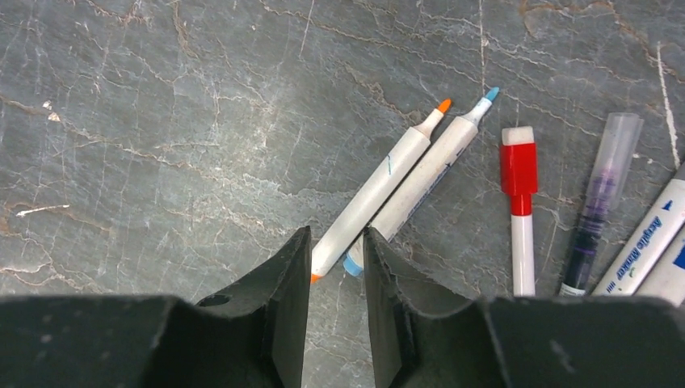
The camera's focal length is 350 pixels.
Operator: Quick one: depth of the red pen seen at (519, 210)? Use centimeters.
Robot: 16.2 centimeters.
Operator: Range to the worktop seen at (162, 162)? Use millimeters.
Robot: 187 millimeters.
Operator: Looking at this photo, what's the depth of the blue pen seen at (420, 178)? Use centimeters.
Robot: 16.4 centimeters.
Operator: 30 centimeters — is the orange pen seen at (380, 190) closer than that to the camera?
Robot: Yes.
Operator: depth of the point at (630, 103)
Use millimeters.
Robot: 161 millimeters.
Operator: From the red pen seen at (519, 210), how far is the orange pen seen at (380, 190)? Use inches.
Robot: 2.6 inches.
